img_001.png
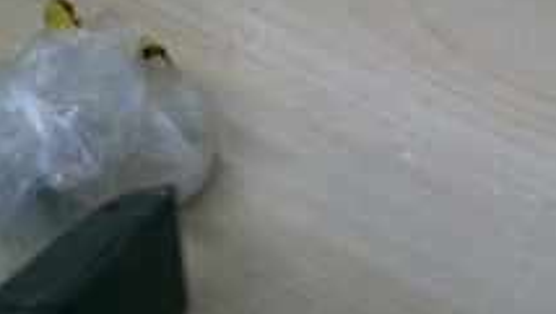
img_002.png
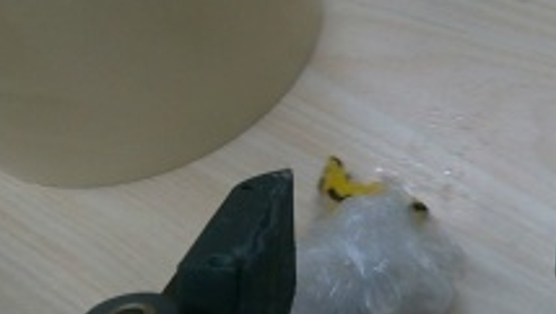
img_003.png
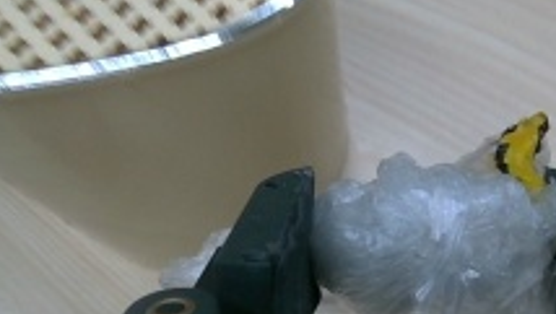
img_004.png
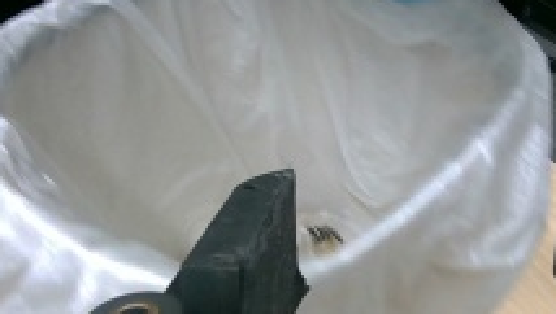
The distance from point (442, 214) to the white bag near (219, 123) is 0.202 meters.
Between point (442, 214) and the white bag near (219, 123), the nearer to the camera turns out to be point (442, 214).
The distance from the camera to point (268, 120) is 0.364 meters.
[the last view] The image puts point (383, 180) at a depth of 0.342 meters.
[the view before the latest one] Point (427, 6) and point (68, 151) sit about 0.221 meters from each other.
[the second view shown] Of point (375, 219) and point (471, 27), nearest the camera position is point (375, 219).
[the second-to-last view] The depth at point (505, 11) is 0.302 meters.
